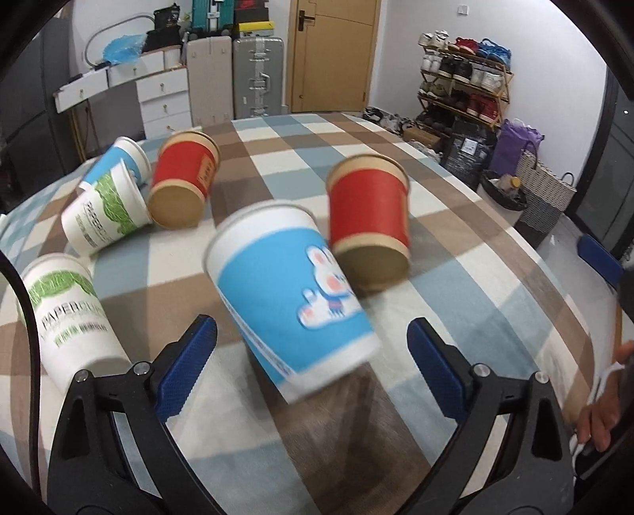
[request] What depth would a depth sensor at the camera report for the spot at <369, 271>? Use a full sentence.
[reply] The range from the camera to the spot at <369, 271> is 15.1 cm.
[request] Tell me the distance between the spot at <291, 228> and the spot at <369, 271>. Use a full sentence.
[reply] In the real scene, the spot at <291, 228> and the spot at <369, 271> are separated by 6.7 cm, point to point.
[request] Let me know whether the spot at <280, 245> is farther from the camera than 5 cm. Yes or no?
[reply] Yes.
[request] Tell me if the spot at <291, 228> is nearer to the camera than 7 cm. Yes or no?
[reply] No.
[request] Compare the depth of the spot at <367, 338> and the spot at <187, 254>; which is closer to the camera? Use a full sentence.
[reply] Of the spot at <367, 338> and the spot at <187, 254>, the shallower in depth is the spot at <367, 338>.
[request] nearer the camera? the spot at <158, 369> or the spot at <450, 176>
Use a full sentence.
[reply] Between the spot at <450, 176> and the spot at <158, 369>, the nearer to the camera turns out to be the spot at <158, 369>.
